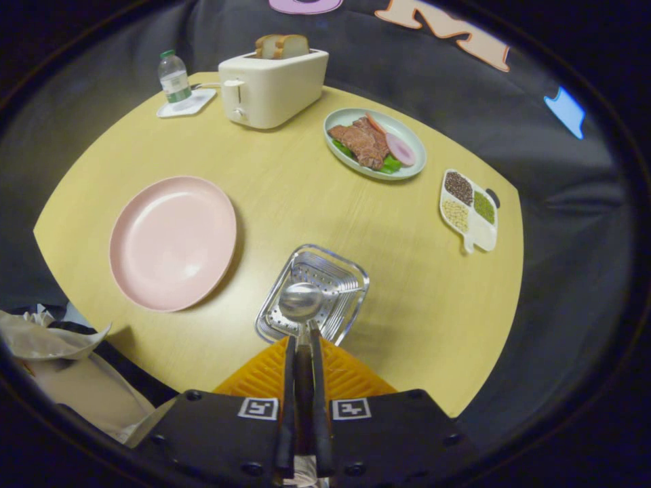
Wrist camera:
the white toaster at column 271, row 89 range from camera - 0.251 m
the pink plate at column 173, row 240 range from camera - 0.260 m
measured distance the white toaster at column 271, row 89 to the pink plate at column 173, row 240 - 0.300 m
